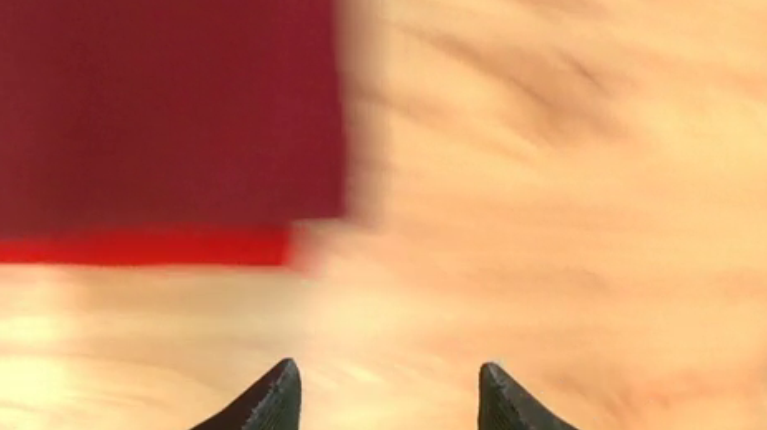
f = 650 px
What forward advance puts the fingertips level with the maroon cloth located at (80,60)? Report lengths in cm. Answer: 16.6
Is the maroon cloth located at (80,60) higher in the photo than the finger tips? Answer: yes
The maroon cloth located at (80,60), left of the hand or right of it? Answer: left
